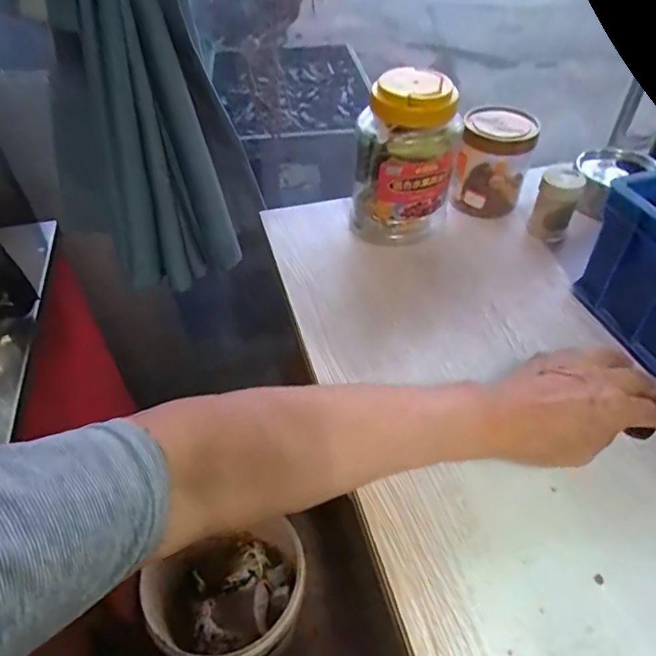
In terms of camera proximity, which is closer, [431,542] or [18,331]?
[431,542]

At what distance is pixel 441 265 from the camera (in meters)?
0.577

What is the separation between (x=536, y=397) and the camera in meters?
0.379

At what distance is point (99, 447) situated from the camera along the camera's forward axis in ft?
0.862

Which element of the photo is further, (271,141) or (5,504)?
(271,141)

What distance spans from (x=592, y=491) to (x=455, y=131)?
0.362 m

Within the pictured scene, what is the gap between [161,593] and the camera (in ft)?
3.333

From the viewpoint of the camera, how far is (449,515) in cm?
38.1

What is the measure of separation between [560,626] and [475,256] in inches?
14.82

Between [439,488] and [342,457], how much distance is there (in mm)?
106

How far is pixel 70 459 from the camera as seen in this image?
0.822ft

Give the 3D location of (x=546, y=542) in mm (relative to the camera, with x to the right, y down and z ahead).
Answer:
(155, 152, 369)

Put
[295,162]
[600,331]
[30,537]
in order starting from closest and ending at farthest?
1. [30,537]
2. [600,331]
3. [295,162]

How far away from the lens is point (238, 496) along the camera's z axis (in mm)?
306

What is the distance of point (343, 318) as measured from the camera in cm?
53.2

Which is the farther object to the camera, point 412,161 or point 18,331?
point 18,331

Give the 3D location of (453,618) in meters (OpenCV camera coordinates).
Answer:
(0.082, 0.189, 0.337)

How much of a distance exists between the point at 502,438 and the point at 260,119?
4.016 ft

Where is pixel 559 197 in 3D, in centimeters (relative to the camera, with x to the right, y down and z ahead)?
(25.5, -14.4, 57.0)

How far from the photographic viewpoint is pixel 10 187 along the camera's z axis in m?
1.056

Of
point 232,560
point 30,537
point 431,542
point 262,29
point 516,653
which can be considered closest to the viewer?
point 30,537

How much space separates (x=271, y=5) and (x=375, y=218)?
0.547 meters

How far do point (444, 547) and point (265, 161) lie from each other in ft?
3.186
